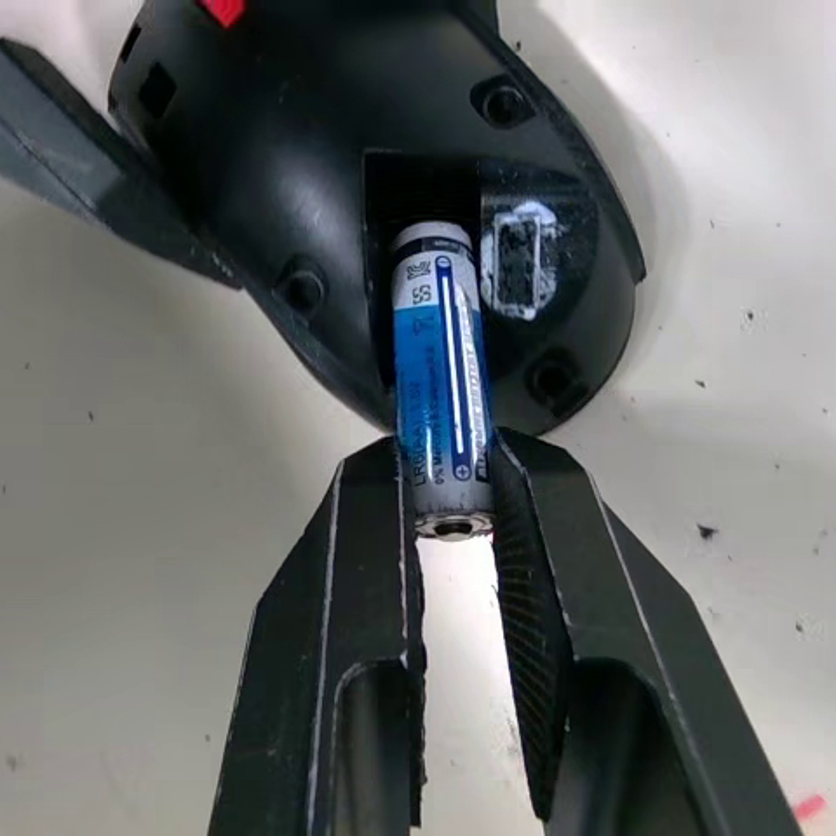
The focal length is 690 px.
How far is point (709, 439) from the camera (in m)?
0.13
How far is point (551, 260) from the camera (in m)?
0.11
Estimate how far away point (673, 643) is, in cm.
6.1
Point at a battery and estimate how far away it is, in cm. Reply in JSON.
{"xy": [444, 427], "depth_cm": 9.3}
